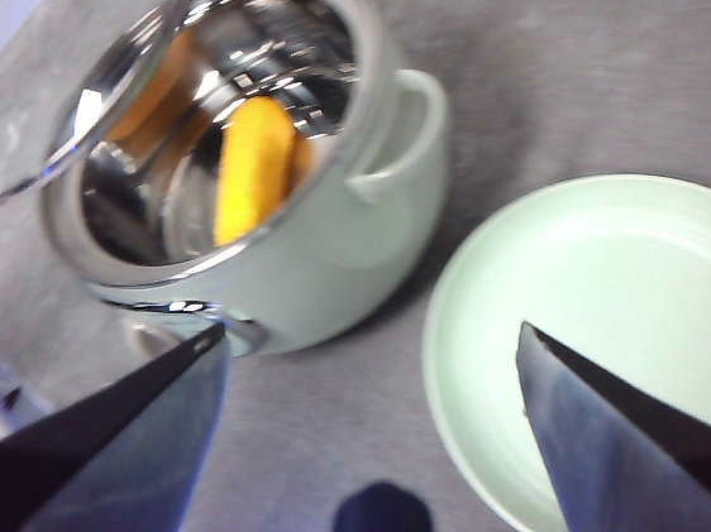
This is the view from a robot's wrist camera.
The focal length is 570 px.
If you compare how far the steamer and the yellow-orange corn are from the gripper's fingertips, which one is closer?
The steamer
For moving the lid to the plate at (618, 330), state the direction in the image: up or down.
Down
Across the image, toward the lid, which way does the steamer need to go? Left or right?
Left
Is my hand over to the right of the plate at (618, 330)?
No
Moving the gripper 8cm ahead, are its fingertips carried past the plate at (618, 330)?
No
